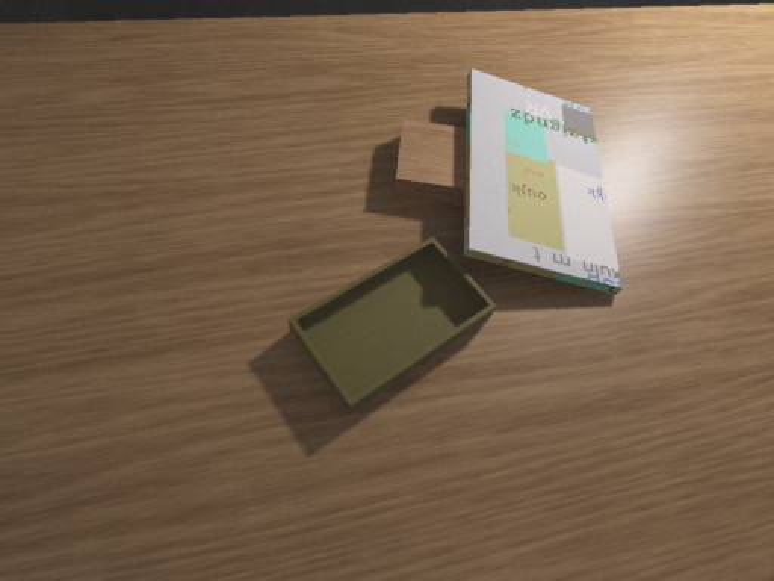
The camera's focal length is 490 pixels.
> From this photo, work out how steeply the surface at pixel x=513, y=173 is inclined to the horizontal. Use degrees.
10 degrees
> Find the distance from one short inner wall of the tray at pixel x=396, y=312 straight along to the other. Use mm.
101 millimetres
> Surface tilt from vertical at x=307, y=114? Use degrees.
90 degrees
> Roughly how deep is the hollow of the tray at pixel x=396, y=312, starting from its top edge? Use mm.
13 millimetres
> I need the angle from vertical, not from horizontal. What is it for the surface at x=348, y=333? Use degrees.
90 degrees
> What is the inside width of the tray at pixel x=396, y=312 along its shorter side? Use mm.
55 millimetres
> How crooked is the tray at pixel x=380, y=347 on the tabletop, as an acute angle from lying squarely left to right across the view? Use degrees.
37 degrees
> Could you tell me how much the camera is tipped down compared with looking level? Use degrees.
59 degrees
